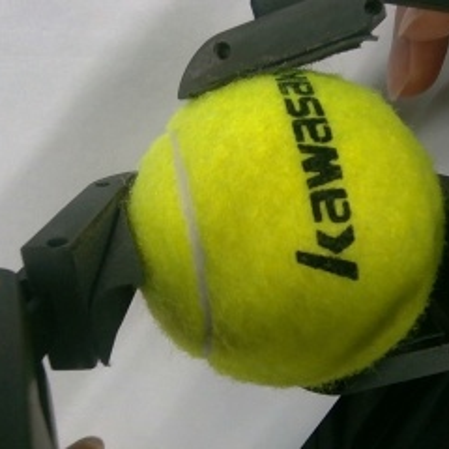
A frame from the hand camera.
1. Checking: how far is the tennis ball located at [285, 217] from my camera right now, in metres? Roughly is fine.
0.07 m.
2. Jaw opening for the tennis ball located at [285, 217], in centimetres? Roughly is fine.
6 cm.
